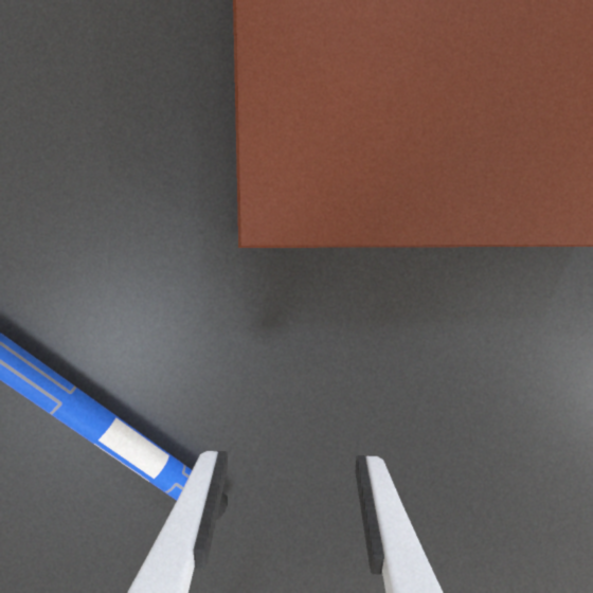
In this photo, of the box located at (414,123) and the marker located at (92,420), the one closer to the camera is the box.
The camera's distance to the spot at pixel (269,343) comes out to 6.0 inches.
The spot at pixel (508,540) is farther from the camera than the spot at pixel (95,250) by 2.2 inches.
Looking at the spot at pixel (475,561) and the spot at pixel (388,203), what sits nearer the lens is the spot at pixel (388,203).
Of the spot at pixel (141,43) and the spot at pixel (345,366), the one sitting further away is the spot at pixel (345,366).
